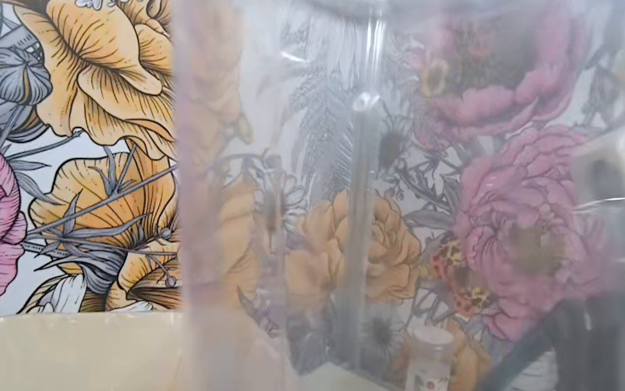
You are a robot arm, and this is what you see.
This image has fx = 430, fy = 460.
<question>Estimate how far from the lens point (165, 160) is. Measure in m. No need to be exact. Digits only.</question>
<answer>0.63</answer>
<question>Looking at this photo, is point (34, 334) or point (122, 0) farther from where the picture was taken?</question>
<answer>point (122, 0)</answer>
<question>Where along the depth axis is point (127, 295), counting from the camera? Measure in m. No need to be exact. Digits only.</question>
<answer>0.61</answer>
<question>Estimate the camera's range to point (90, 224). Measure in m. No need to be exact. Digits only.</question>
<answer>0.57</answer>
